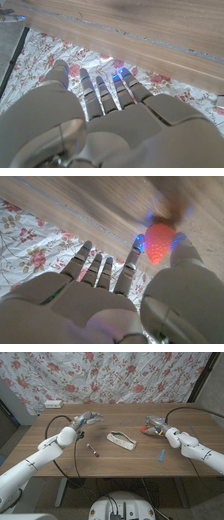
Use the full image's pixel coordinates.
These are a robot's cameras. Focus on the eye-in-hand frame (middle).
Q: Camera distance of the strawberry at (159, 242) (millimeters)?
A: 126 mm
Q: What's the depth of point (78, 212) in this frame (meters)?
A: 0.22 m
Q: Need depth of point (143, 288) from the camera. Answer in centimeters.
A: 61 cm
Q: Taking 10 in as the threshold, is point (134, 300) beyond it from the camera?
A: Yes
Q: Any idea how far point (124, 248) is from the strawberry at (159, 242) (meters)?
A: 0.21 m
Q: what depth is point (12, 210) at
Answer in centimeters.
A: 39 cm
